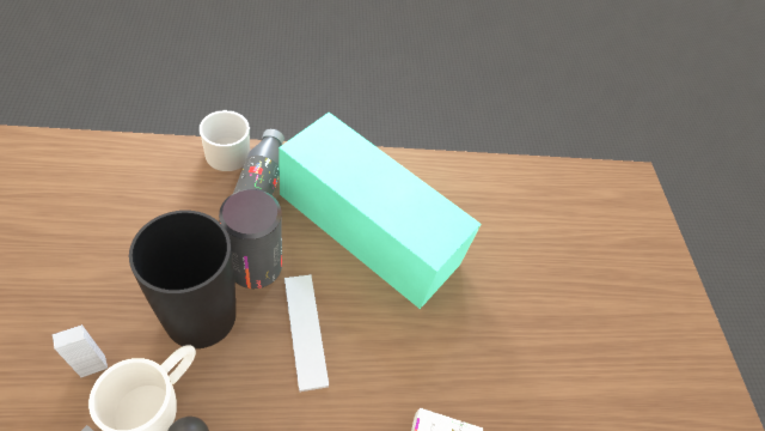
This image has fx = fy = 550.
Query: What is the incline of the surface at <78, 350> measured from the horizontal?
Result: 90 degrees
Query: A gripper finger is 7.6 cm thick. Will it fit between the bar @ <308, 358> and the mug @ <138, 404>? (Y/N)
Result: Y
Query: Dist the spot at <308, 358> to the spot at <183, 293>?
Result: 18.5 cm
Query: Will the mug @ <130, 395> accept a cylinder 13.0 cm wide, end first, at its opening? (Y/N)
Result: N
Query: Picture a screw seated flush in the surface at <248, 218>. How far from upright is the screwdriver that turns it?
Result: 0 degrees
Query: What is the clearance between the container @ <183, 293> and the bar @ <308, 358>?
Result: 6.0 cm
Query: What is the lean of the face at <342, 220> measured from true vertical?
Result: 0 degrees
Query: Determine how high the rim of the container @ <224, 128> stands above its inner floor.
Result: 5.1 cm
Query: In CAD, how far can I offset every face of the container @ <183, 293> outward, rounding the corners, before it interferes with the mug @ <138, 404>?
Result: 0.9 cm
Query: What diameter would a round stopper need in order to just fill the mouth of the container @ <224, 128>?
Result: 6.0 cm
